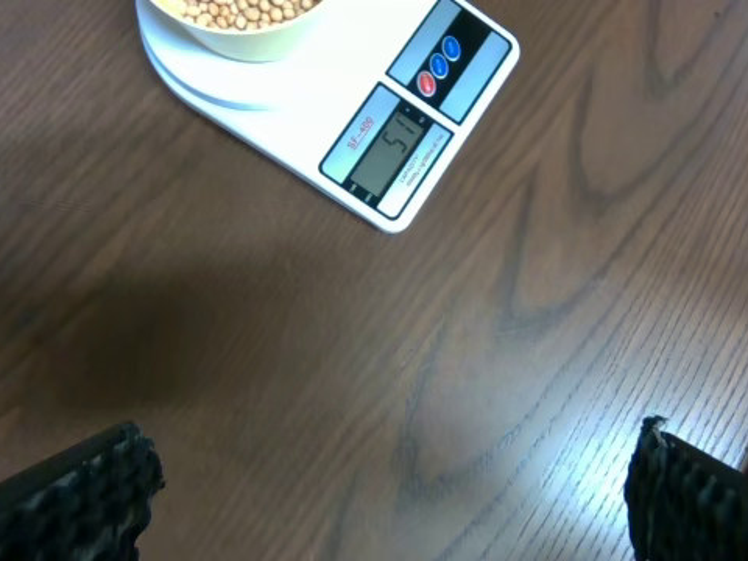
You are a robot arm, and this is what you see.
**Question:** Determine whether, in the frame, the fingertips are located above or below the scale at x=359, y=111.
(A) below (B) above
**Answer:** A

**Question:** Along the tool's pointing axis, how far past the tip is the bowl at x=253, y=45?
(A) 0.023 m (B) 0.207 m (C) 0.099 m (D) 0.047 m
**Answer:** B

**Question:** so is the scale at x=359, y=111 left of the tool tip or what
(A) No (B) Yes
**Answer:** B

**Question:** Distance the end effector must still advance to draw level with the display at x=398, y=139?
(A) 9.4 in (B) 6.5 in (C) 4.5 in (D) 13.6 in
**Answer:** A

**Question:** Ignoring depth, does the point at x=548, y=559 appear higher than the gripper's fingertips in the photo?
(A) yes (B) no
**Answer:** B

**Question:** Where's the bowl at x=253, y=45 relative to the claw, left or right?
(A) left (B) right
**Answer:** A

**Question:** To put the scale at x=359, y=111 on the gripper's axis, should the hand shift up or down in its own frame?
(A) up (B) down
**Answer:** A

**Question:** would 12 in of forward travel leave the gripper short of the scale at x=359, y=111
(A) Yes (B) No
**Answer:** B

